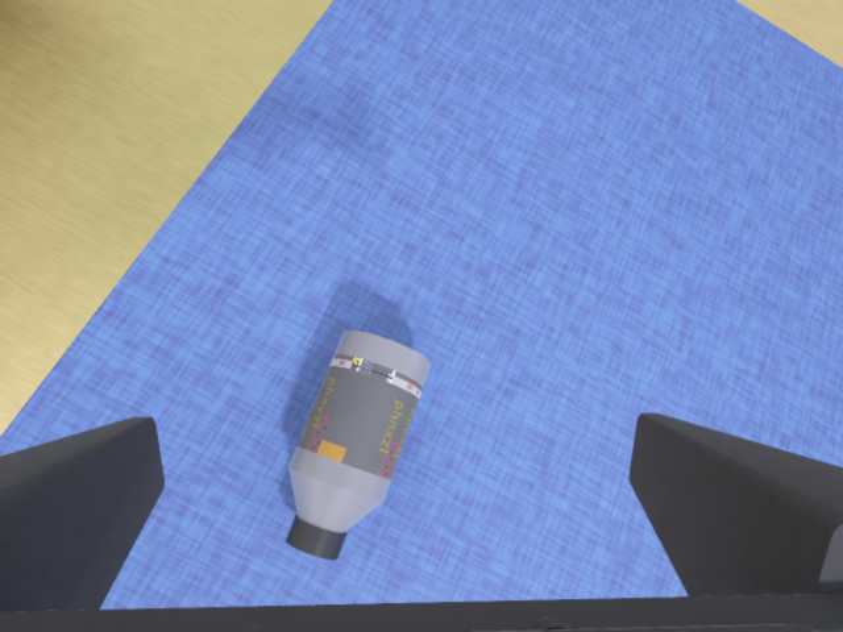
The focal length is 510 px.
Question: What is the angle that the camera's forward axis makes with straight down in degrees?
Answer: 18 deg.

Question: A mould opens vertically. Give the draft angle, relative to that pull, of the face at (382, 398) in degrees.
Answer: 79 deg.

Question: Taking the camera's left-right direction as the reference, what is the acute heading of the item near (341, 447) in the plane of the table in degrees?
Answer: 71 deg.

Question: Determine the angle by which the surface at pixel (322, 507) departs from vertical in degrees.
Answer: 55 deg.

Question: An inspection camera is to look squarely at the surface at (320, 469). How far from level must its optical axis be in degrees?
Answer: 65 deg.

